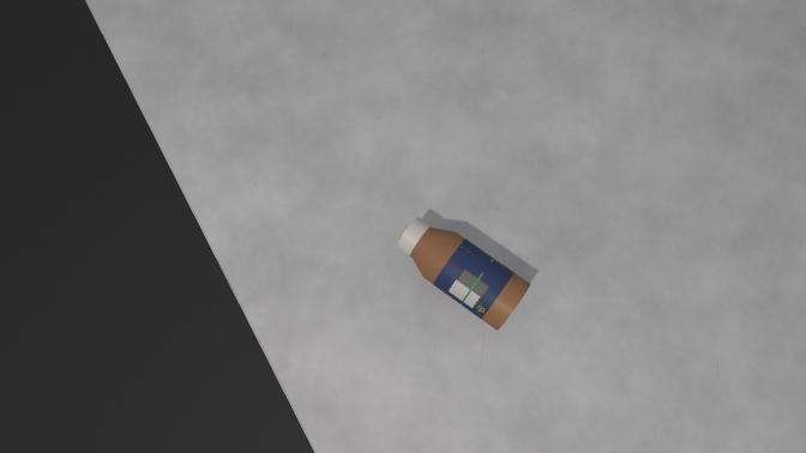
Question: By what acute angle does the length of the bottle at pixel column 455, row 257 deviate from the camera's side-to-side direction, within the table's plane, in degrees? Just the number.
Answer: 37

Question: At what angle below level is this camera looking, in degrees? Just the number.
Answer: 74

